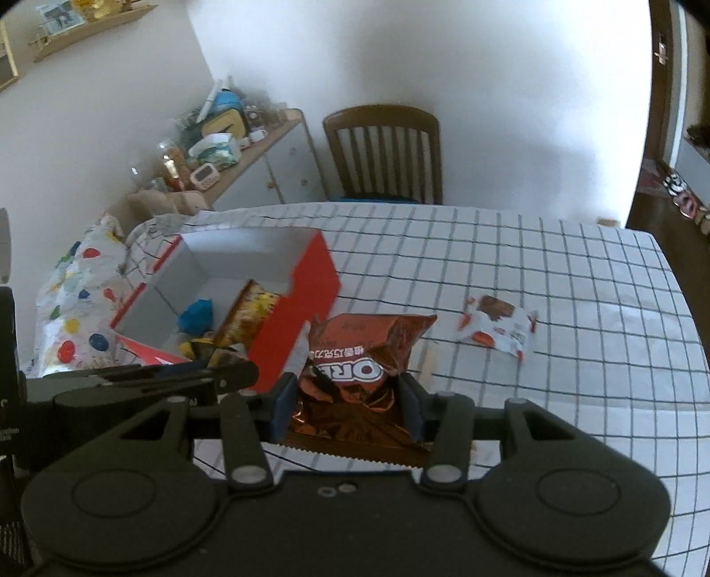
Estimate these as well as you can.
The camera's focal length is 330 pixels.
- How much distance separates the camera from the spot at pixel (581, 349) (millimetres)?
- About 318 mm from the camera.
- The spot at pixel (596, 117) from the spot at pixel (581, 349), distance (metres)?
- Just about 0.932 m.
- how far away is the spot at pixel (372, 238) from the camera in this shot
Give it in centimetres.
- The camera is 53.2 cm from the spot at pixel (372, 238).
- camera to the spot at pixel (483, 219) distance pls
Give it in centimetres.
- Its depth is about 50.3 cm.
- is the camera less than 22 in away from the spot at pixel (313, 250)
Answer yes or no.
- yes
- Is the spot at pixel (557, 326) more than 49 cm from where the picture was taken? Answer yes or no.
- no
